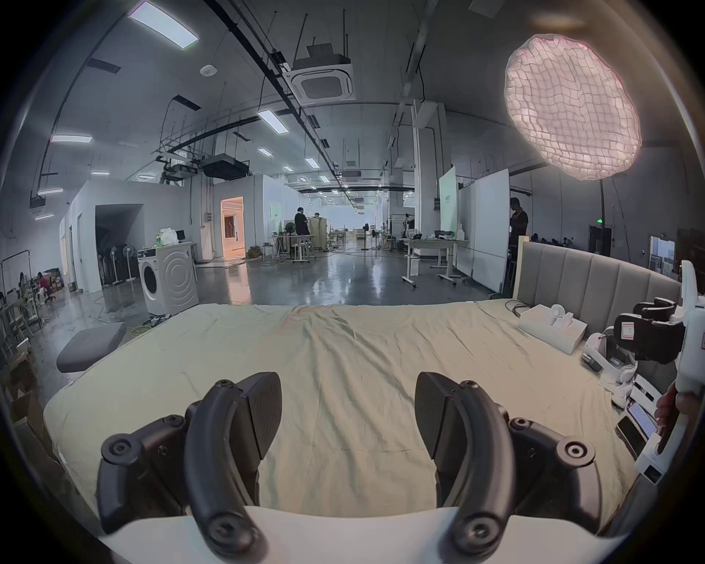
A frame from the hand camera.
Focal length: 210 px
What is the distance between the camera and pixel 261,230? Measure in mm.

Its depth is about 6543mm.

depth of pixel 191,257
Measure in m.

Maybe 2.137m.

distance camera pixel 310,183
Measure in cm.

Looks like 721.3cm.

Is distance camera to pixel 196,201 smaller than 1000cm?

yes

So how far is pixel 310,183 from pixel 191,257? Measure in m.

Approximately 6.149m.

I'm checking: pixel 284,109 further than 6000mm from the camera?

no

